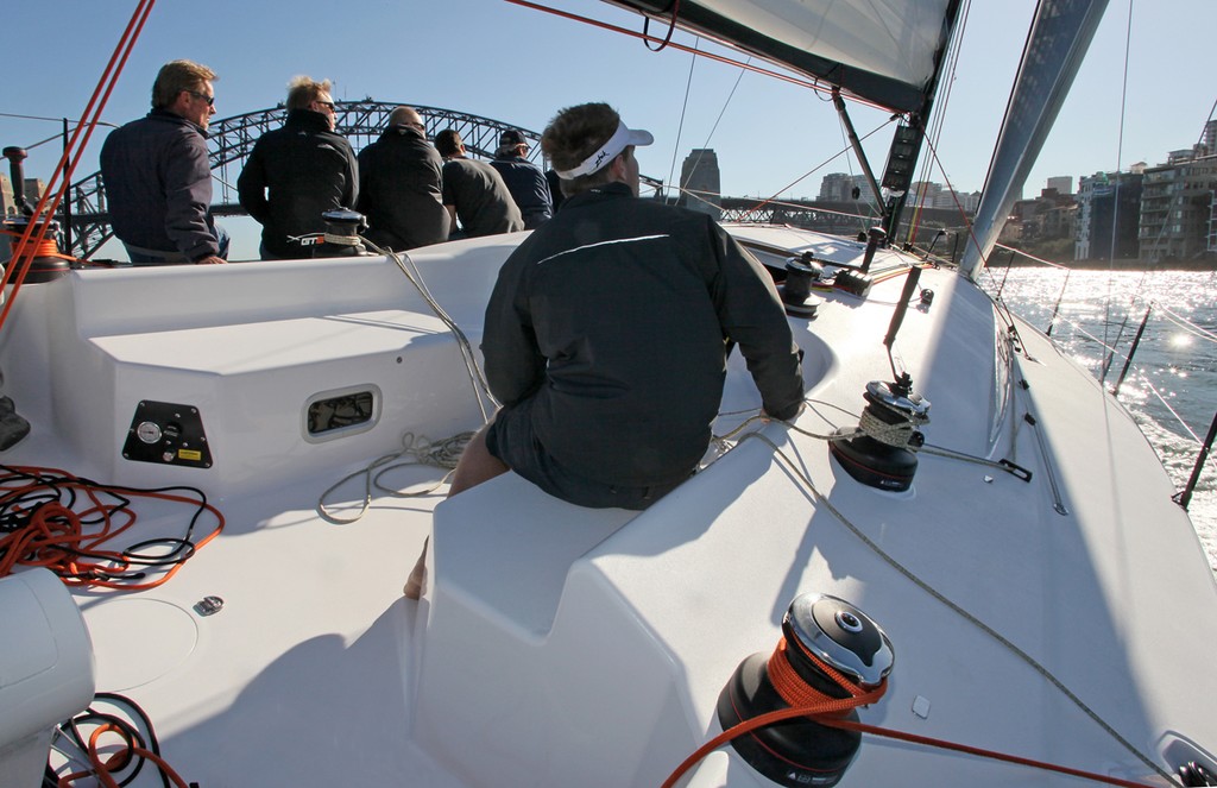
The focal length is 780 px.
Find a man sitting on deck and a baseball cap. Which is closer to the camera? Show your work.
Man sitting on deck: pixel (617, 334), depth ≈ 159.9 cm
Baseball cap: pixel (609, 150), depth ≈ 177.4 cm
Comparison: 159.9 < 177.4
Closer: man sitting on deck
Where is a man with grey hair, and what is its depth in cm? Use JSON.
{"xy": [166, 175], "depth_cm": 303.2}
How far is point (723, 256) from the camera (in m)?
1.705
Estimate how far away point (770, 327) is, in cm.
176.7
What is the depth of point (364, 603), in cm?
211.0
